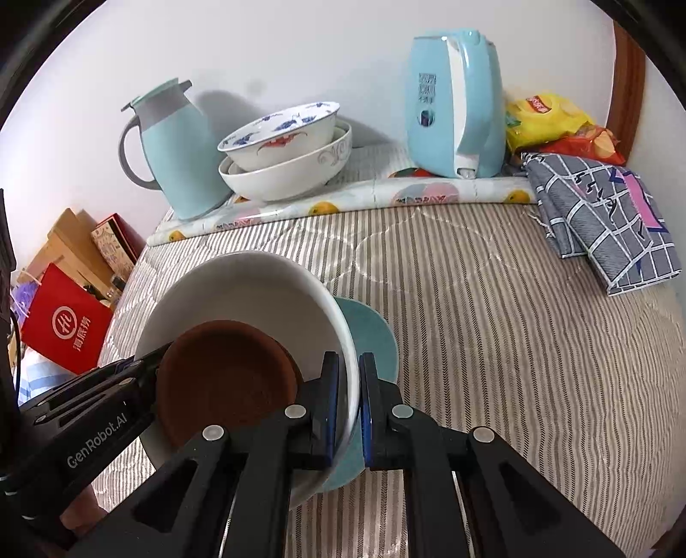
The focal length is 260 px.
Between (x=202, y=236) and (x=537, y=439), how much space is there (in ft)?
1.549

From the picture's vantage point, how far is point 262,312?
0.475 feet

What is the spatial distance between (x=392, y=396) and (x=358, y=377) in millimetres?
15

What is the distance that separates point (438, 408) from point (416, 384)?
27 mm

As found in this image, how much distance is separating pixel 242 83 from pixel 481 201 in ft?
1.389

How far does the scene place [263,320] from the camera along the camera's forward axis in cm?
14.7

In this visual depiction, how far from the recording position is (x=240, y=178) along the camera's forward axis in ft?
0.903

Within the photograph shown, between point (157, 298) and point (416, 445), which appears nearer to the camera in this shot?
point (416, 445)

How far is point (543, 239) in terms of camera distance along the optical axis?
0.245 meters

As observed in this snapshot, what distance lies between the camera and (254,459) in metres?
0.056

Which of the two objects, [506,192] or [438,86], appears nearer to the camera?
[438,86]

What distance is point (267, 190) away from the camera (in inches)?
11.53

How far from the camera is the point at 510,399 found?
0.169 m

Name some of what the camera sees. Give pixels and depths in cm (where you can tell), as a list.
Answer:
- fruit-print mat [365,198]: 29.7 cm
- white bowl [257,301]: 14.3 cm
- checked cloth [600,215]
- brown saucer [227,382]: 12.0 cm
- blue kettle [455,103]: 22.6 cm

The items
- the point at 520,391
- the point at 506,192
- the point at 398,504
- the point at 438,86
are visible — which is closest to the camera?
the point at 398,504

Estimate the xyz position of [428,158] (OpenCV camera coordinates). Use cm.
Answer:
(10.7, -17.9, 30.9)

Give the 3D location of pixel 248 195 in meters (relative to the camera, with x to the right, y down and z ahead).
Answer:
(-0.131, -0.126, 0.313)

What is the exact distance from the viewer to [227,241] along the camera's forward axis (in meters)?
0.332
